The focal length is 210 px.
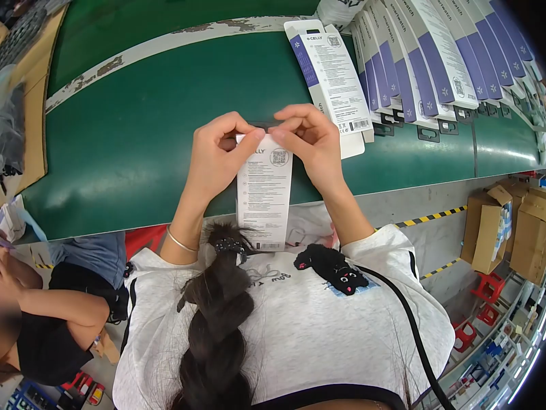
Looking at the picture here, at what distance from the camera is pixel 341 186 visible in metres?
0.265

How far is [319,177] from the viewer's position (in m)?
0.245

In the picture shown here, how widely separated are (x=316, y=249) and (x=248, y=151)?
14.6cm

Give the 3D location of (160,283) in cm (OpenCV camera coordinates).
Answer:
(-15.1, 10.8, 24.1)

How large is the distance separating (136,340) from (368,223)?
1.187 ft

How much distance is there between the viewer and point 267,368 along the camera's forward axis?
4.95 inches

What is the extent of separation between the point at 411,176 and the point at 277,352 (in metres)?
0.383

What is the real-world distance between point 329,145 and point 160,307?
28.1cm

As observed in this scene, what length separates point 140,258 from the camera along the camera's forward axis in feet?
0.953

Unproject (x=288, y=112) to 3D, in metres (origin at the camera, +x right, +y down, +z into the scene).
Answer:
(0.019, -0.106, 0.224)

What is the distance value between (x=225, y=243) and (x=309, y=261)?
101mm

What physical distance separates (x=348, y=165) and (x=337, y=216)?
0.089 m

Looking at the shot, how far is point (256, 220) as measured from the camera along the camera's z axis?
30.1cm

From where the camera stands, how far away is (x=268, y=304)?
0.604ft

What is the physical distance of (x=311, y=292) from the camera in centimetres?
19.5

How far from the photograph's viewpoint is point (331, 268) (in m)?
0.221

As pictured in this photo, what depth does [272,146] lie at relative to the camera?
249 millimetres

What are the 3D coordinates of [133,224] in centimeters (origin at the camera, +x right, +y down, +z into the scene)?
(-24.3, 3.3, 30.8)
